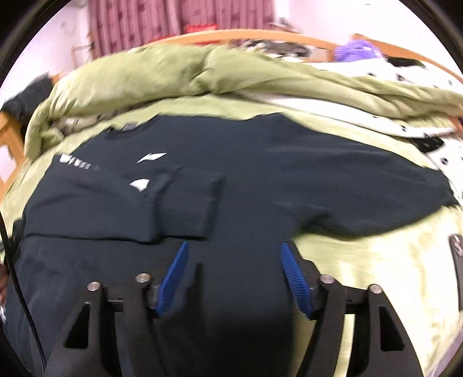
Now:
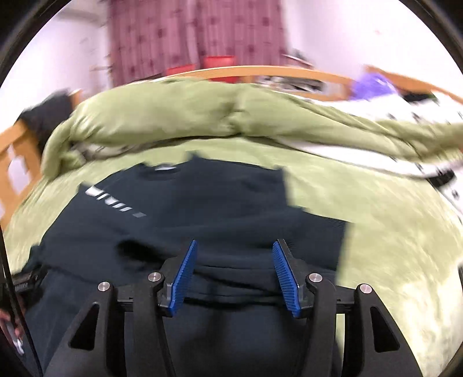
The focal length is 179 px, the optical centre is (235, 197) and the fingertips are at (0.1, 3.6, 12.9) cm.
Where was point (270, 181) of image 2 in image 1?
[235, 133]
